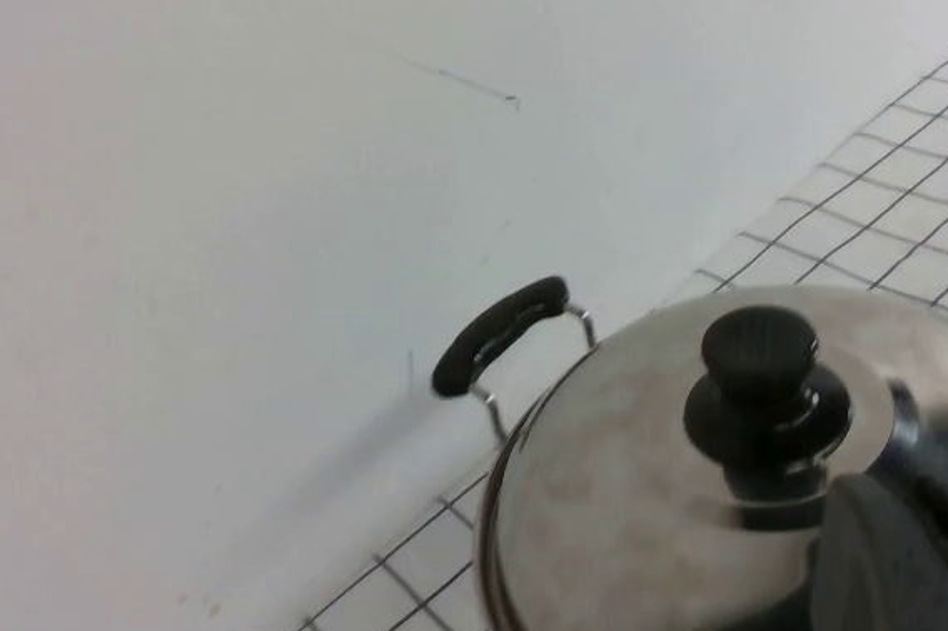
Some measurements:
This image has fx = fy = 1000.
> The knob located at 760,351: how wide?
1.4in
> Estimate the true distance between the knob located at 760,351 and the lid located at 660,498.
2.4in
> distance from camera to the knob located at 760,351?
13.0in
